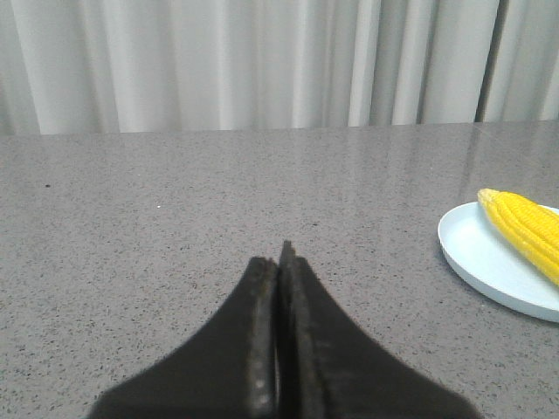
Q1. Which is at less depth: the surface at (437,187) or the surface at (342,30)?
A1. The surface at (437,187)

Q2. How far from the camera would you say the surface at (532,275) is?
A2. 39.5 centimetres

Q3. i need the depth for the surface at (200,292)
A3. 37.7 centimetres

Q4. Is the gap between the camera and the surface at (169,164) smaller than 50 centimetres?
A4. No

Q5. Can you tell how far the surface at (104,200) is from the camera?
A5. 53.1 centimetres

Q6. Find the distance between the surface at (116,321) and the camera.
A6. 34.6 centimetres

